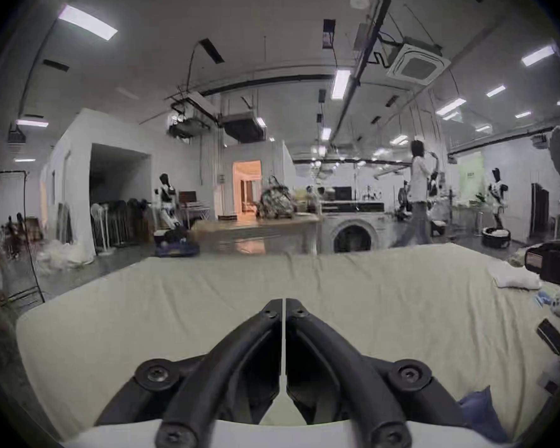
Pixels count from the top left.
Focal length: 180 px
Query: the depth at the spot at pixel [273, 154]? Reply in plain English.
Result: The range from the camera to the spot at pixel [273, 154] is 632.7 cm.
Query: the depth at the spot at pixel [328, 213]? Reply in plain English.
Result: The range from the camera to the spot at pixel [328, 213] is 147.5 cm.
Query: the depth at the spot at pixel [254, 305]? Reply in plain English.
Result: The range from the camera to the spot at pixel [254, 305] is 49.9 cm.
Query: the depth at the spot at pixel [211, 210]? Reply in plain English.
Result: The range from the camera to the spot at pixel [211, 210] is 605.6 cm.
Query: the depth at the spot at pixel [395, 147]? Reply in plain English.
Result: The range from the camera to the spot at pixel [395, 147] is 676.7 cm.
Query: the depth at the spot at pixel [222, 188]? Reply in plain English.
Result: The range from the camera to the spot at pixel [222, 188] is 660.5 cm.
